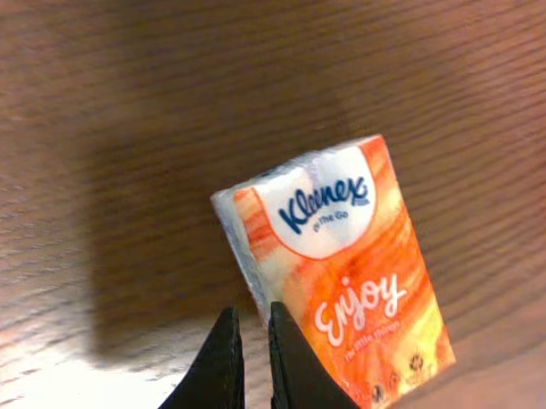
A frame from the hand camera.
pixel (413, 323) distance from viewpoint:
11.0 cm.
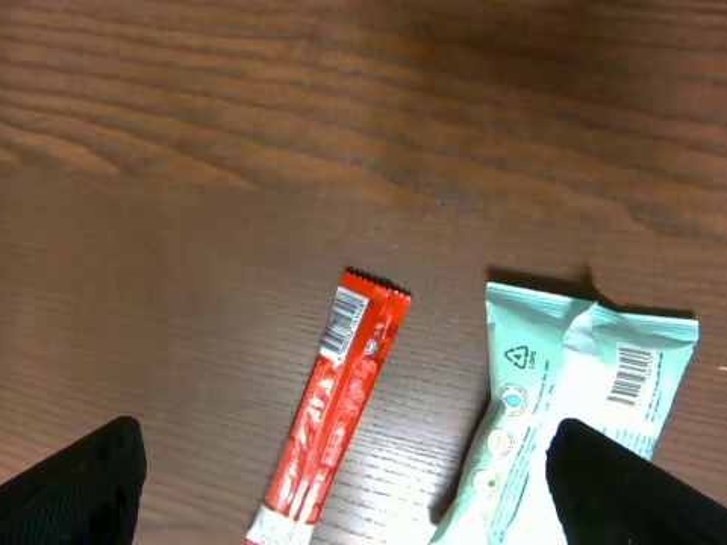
pixel (46, 241) distance from viewpoint:
25.5 cm.
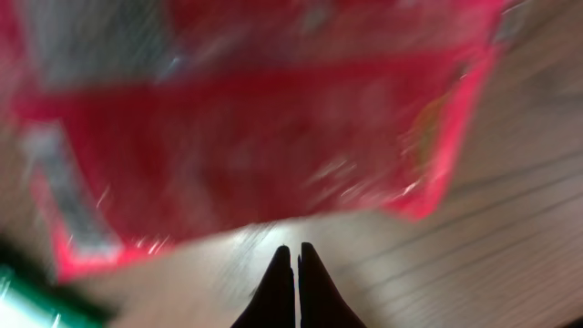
pixel (306, 192) distance from viewpoint:
12.4 cm.
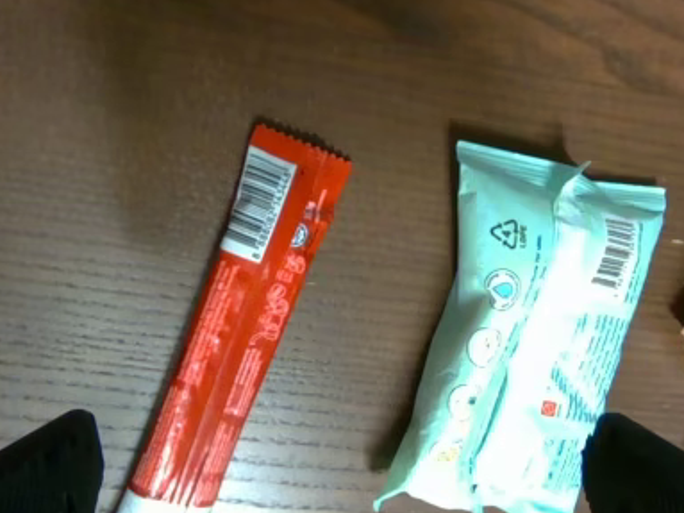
pixel (513, 308) distance from viewpoint:
18.3 cm.
